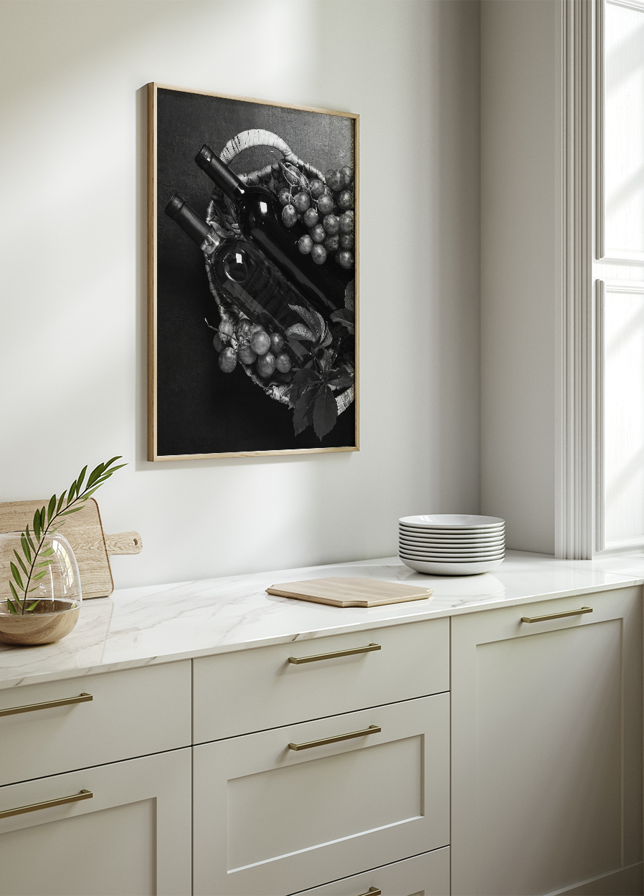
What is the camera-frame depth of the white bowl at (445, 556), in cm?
232.4
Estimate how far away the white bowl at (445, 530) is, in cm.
232.0
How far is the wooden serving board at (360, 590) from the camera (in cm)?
207.8
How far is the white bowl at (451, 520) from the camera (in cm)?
253.1
